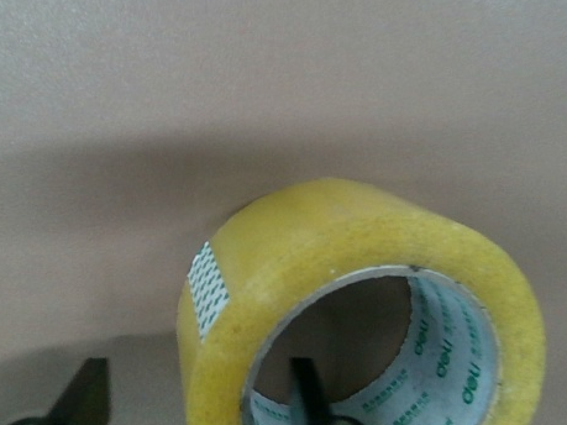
Q1. Relative to the TCP, is the tape @ x=348, y=268 off to the right?
A1. Yep.

